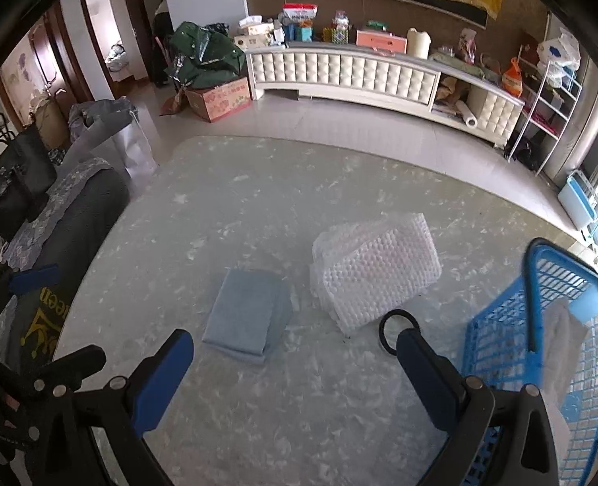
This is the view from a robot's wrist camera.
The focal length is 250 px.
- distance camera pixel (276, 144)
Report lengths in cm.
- 36.6 cm
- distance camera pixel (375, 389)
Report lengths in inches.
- 6.9 in
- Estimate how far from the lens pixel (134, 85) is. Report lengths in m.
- 2.302 m
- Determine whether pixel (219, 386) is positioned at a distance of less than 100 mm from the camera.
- no
